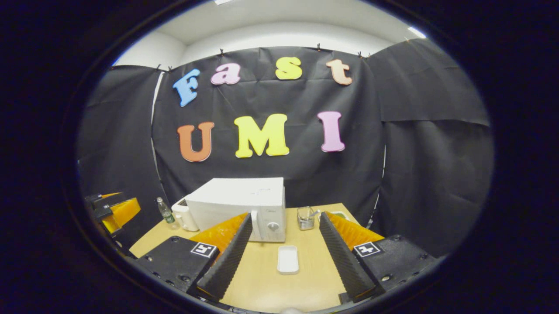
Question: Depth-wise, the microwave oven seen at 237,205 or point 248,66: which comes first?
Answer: the microwave oven seen at 237,205

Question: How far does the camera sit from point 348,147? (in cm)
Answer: 87.8 centimetres

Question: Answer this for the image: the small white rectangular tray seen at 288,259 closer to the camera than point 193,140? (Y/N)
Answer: Y

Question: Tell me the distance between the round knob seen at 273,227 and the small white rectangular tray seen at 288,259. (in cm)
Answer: 16.5 centimetres

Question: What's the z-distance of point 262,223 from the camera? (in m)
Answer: 0.481 metres

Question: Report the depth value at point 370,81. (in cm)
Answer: 74.8 centimetres

